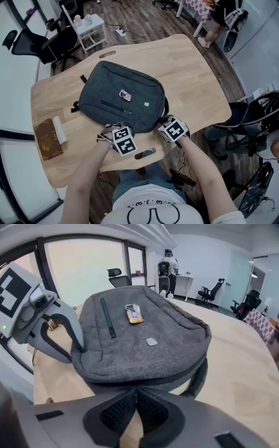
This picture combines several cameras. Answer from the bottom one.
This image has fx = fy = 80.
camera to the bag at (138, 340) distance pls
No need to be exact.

7 inches.

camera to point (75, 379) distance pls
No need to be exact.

6 inches.

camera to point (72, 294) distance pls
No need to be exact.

37 inches.

